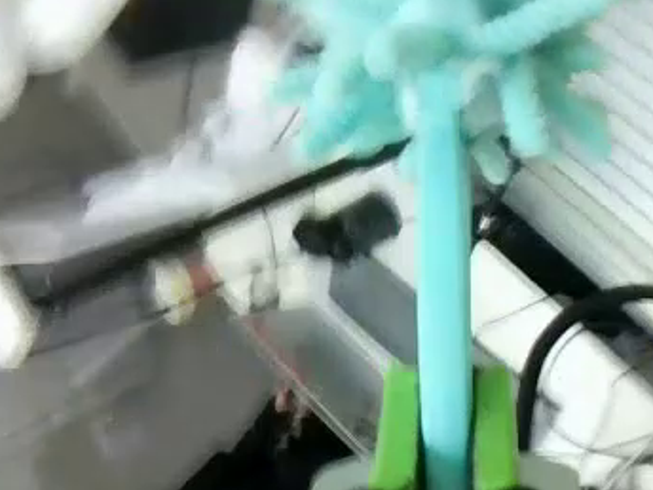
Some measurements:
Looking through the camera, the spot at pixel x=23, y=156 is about 387.8 centimetres away.
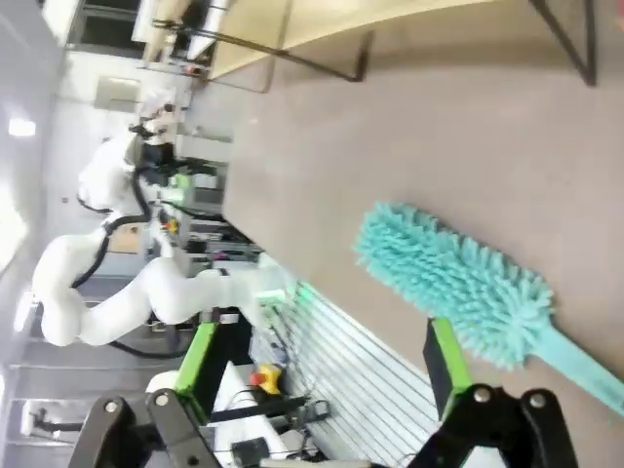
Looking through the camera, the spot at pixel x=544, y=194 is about 31.4 centimetres away.
